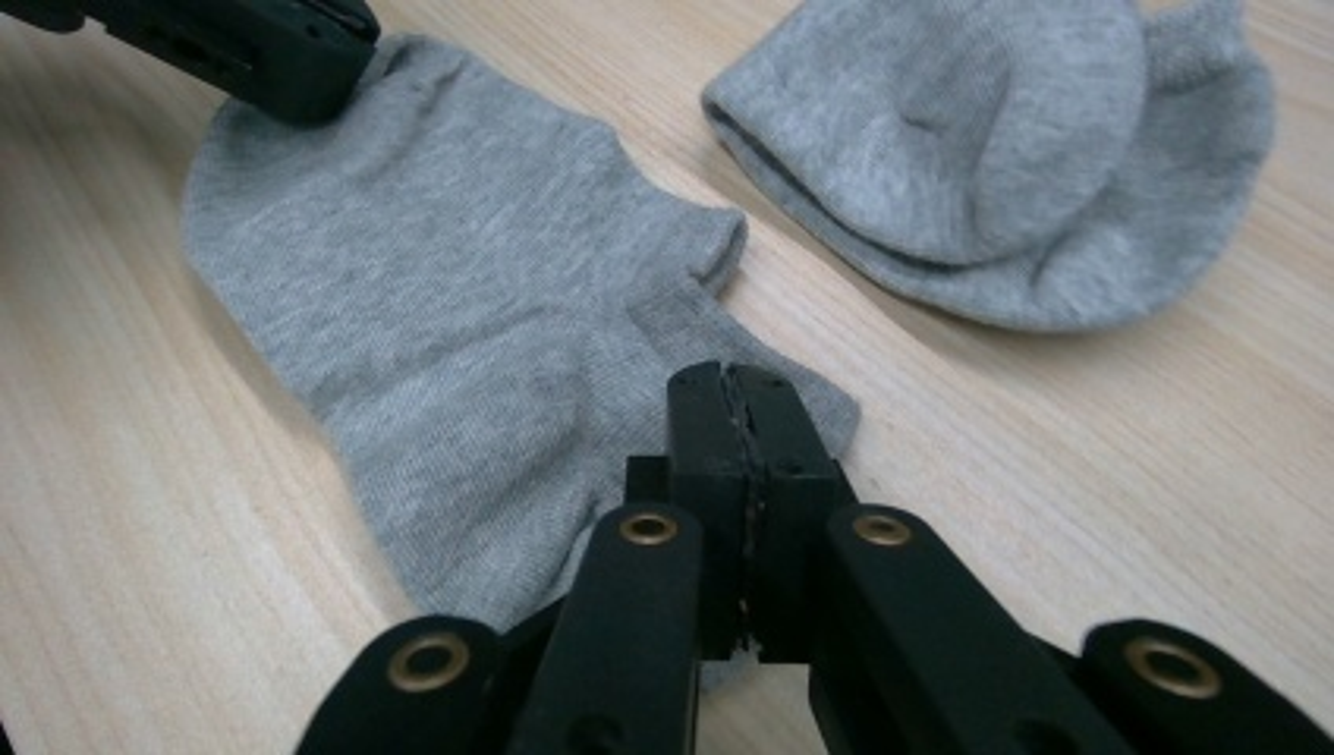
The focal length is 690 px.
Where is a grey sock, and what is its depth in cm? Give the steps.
Pixel: (464, 281)
Edge pixels: (313, 411), (667, 195)
Size in pixels = √((667 - 313)² + (411 - 195)²) = 415 px
Real size ≈ 7.0 cm
Depth = focal length · real size / size in pixels = 690 · 7.0 / 415 = 11.6 cm
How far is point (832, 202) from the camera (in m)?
0.127
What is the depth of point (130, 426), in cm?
12.4
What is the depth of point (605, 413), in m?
0.100
